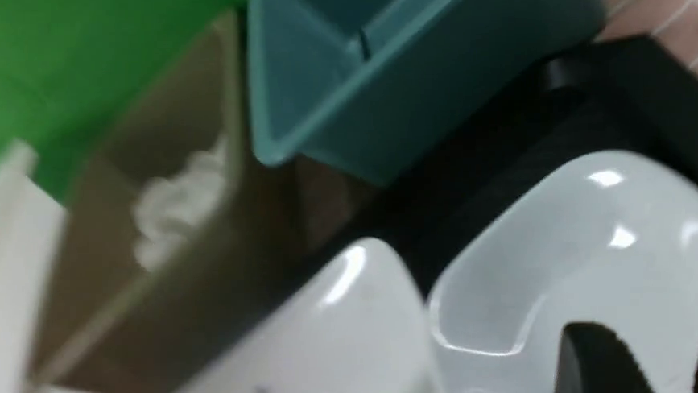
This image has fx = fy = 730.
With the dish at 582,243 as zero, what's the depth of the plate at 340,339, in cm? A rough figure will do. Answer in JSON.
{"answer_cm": 10}

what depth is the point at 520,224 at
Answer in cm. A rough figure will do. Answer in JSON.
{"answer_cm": 33}

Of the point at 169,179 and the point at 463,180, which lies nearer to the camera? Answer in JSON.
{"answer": "point at 463,180"}

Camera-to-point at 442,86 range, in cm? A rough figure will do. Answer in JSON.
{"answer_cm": 40}

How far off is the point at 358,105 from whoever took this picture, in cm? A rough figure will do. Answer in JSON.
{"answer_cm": 39}

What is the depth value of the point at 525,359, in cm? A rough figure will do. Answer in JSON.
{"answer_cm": 31}

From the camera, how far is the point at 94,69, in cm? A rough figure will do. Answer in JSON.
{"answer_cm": 67}

